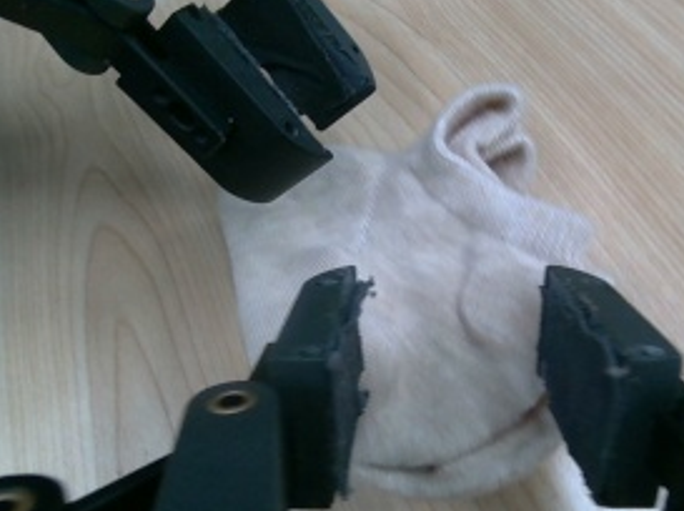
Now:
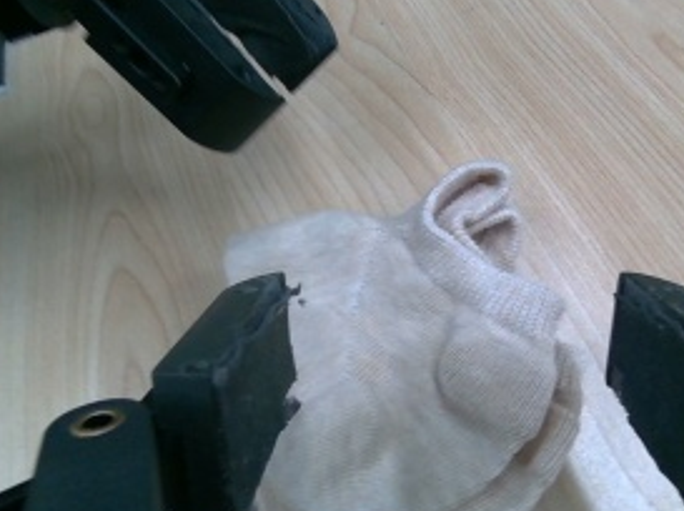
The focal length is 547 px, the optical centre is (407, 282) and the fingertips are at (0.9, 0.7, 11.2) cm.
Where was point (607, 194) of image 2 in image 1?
[613, 127]
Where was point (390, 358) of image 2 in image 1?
[405, 293]
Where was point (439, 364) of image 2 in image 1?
[461, 296]
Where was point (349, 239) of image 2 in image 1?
[352, 175]
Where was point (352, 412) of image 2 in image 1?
[371, 349]
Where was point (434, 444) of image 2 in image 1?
[462, 377]
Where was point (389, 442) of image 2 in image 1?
[412, 377]
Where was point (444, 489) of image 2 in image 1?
[478, 421]
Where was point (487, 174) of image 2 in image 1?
[496, 98]
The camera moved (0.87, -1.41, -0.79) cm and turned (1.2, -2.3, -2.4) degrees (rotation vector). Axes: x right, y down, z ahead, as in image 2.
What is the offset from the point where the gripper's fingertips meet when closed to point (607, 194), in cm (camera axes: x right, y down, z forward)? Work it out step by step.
Same point in image 1: (613, 127)
Lens distortion: small
Corrected for the turn = (613, 127) rotated by (-1.2, 2.3, 2.4) degrees = (643, 146)
Disparity in y = 146 - 194 = -48 px
Pixels from centre = 146 - 282 = -136 px
Depth = (focal length * move down - pixels from centre * move ahead) / disparity = (547 * (-1.41) - (-136) * (-0.79)) / (-48) = (-771.27 - 107.44) / (-48) = -878.71 / (-48) = 18.3 cm
Right of the camera = (x - centre x) * depth / focal length = (607 - 407) * 18.3 / 547 = 6.7 cm
Down from the camera = (y - centre y) * depth / focal length = (194 - 282) * 18.3 / 547 = -2.9 cm
From the fingertips = (right, down, depth) - fingertips = (6.7, -2.9, 18.3) - (0.9, 0.7, 11.2) = (5.8, -3.6, 7.1) cm
Between the fingers? no
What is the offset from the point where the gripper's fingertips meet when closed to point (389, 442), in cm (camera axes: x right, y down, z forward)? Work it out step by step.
Same point in image 1: (412, 377)
Lens distortion: small
Corrected for the turn = (412, 377) rotated by (-1.2, 2.3, 2.4) degrees = (430, 390)
Disparity in y = 390 - 442 = -52 px
Pixels from centre = 390 - 282 = 108 px
Depth = (focal length * move down - pixels from centre * move ahead) / disparity = (547 * (-1.41) - 108 * (-0.79)) / (-52) = (-771.27 - (-85.32)) / (-52) = -685.95 / (-52) = 13.2 cm
Right of the camera = (x - centre x) * depth / focal length = (389 - 407) * 13.2 / 547 = -0.4 cm
Down from the camera = (y - centre y) * depth / focal length = (442 - 282) * 13.2 / 547 = 3.9 cm
From the fingertips = (right, down, depth) - fingertips = (-0.4, 3.9, 13.2) - (0.9, 0.7, 11.2) = (-1.3, 3.2, 2.0) cm
Between the fingers? no
